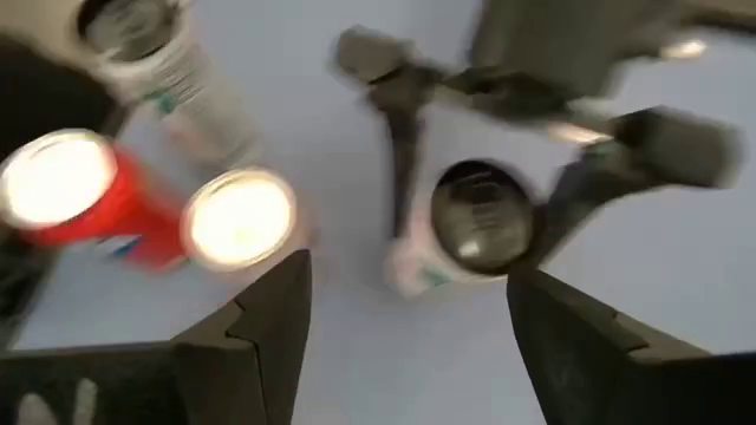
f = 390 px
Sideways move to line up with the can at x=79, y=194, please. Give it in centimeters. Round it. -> 18 cm to the left.
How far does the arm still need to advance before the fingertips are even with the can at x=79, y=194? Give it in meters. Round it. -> Approx. 0.10 m.
